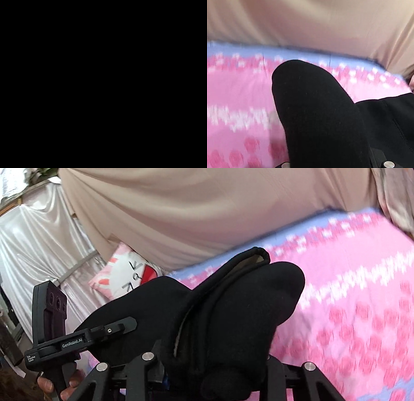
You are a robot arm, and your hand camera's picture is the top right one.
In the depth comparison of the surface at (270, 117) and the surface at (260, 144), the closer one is the surface at (260, 144).
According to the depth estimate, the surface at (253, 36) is 0.579 m from the camera.
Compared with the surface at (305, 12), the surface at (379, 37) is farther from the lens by 0.102 m.
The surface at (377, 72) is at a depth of 0.689 m.
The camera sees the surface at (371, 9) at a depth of 0.470 m.
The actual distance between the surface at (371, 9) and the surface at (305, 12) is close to 0.253 m.
